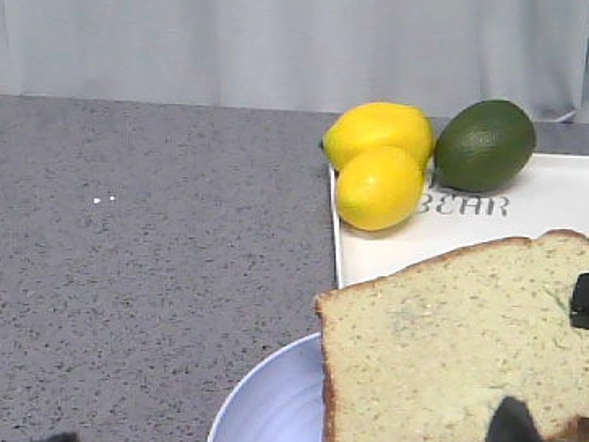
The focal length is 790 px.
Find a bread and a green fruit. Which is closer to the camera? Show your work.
Bread: at (429, 342), depth ≈ 35.9 cm
Green fruit: at (487, 143), depth ≈ 60.4 cm
Compare the depths: 35.9 < 60.4
Closer: bread
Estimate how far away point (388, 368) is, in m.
0.36
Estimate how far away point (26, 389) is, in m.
0.44
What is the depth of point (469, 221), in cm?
61.0
